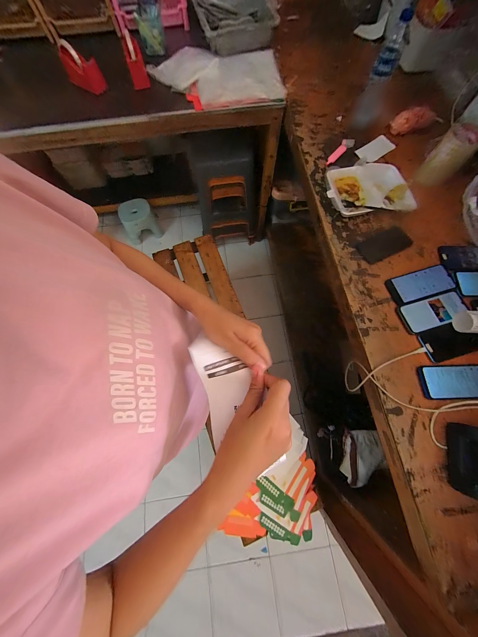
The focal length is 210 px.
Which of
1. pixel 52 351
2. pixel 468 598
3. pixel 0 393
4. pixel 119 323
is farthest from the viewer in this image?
pixel 468 598

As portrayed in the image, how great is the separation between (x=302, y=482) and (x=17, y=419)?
847 mm

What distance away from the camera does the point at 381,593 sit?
499 mm

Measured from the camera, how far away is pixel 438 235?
0.617 m

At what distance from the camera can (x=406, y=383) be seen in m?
0.503

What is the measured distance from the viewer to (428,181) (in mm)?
645

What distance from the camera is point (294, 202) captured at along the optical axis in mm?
1157

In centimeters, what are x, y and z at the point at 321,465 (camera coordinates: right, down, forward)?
(35.5, 63.5, 91.7)

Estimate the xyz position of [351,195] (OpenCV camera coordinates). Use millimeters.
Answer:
(343, -377, 649)

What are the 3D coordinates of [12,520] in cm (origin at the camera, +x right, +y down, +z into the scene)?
(-13.6, 12.2, 12.8)

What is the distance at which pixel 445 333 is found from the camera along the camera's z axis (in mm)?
530

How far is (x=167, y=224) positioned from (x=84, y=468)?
185.5cm

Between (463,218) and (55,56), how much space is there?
5.974 ft

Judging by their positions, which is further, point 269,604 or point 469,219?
point 269,604

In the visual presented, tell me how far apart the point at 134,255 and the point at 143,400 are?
22.8 centimetres

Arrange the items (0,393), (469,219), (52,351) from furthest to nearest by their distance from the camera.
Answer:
(469,219) > (52,351) > (0,393)

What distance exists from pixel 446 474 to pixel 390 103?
1.328 metres

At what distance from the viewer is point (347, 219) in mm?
653

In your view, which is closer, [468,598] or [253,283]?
[468,598]

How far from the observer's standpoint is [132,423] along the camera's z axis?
0.624 ft

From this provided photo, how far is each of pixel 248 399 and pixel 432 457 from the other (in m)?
0.501

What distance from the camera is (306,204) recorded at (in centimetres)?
113.7

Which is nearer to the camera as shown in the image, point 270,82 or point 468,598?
point 468,598
